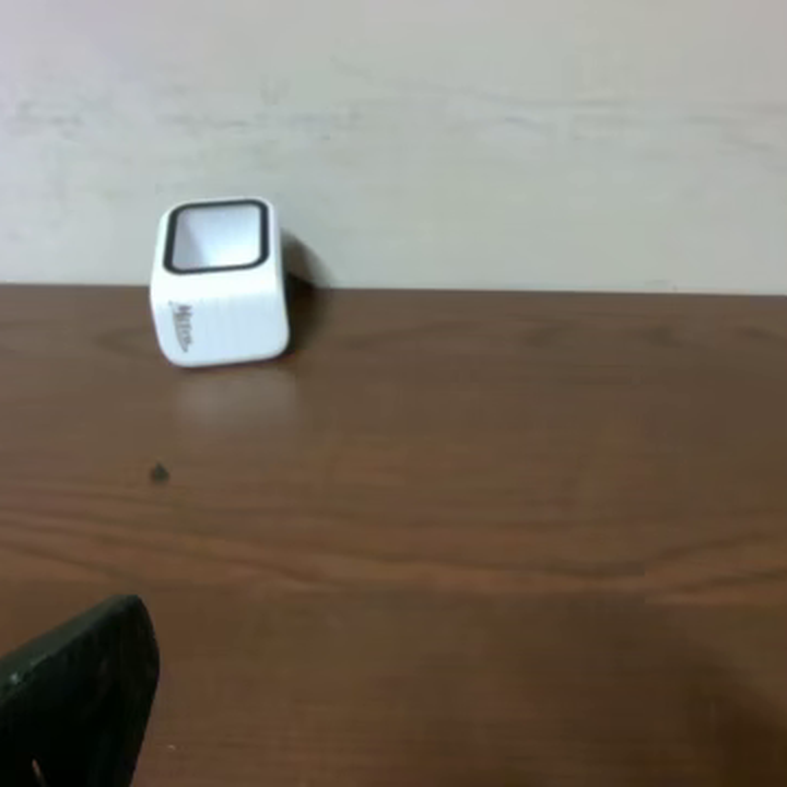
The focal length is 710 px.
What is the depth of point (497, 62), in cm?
50.8
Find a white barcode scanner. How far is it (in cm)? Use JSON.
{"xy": [215, 276], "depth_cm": 47.1}
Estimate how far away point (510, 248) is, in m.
0.58
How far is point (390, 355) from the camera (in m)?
0.51
